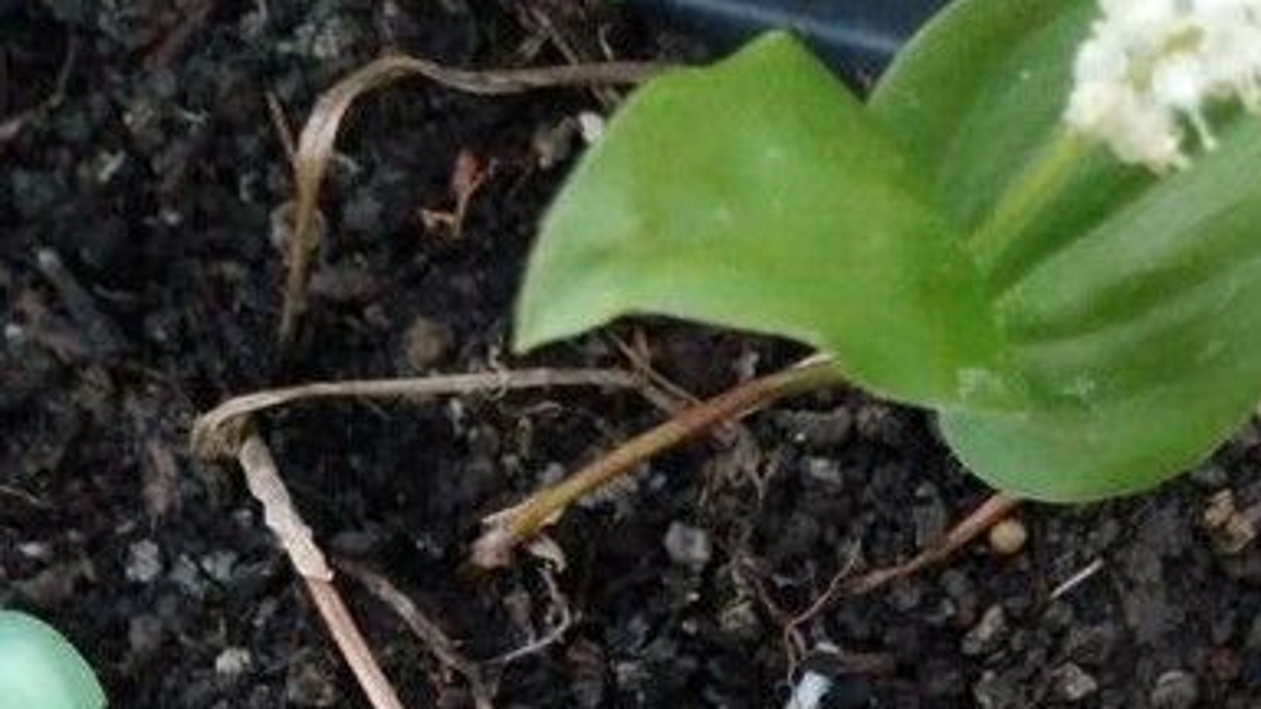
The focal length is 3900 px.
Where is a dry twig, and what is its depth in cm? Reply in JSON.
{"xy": [392, 388], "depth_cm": 28.1}
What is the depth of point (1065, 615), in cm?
28.6
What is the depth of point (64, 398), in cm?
28.8
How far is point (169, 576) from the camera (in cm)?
28.5
